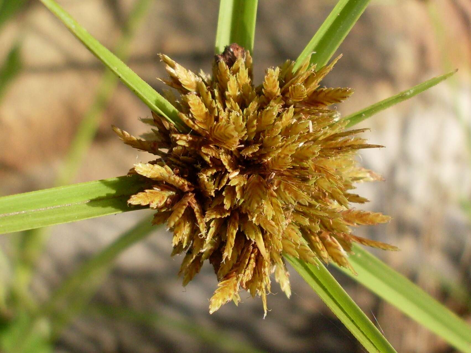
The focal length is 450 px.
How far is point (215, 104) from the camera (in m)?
0.038
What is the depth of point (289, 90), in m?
0.039
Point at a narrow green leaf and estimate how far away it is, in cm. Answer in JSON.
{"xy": [394, 100], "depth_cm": 3.9}
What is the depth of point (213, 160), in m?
0.037
